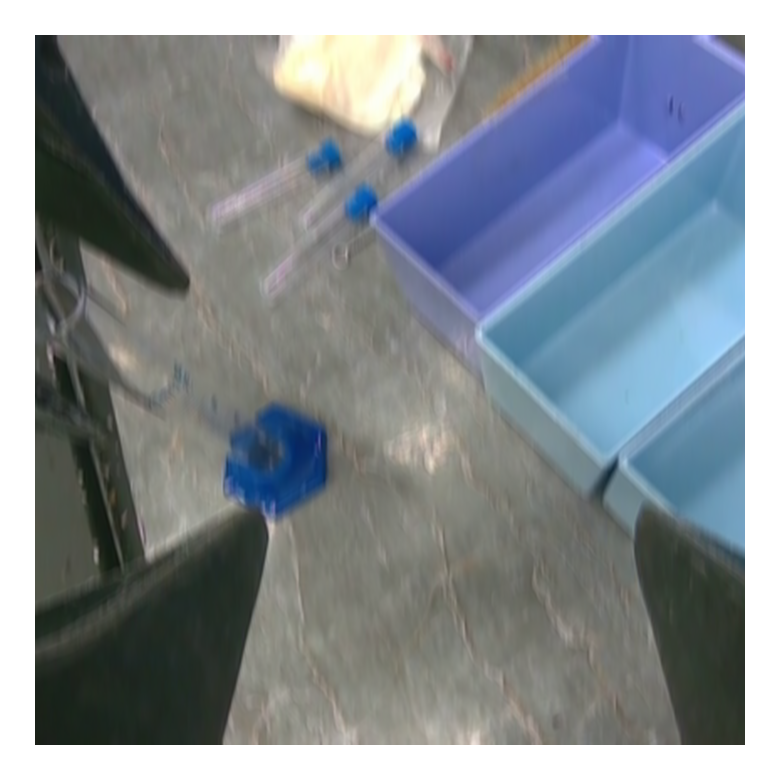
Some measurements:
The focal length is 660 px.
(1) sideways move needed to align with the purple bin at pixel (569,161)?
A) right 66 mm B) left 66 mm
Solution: A) right 66 mm
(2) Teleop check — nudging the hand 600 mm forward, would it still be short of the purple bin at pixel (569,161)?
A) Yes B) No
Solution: B) No
